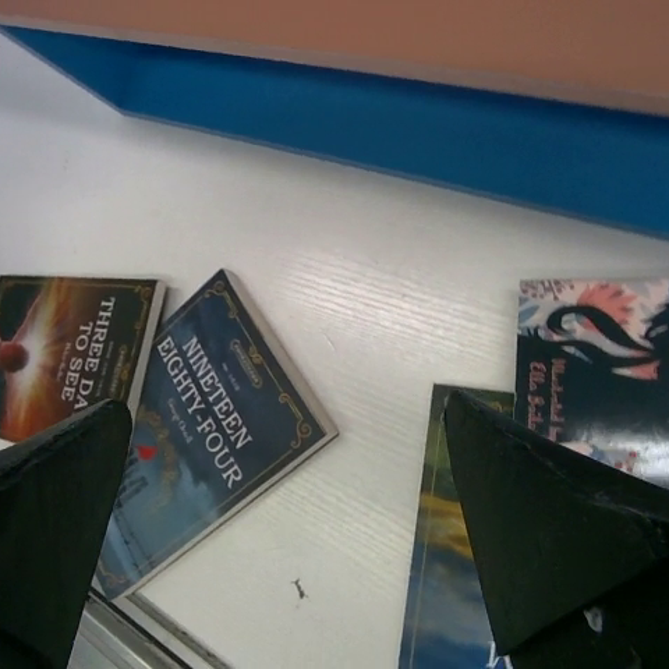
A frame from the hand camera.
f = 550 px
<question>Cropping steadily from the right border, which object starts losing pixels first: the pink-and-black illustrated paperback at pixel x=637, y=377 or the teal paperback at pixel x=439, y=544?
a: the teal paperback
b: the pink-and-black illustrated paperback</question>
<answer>b</answer>
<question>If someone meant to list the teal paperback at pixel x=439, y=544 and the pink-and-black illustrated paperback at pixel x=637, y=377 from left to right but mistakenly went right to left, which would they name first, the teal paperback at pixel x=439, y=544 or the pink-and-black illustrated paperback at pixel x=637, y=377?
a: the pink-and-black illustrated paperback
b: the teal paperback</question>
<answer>a</answer>
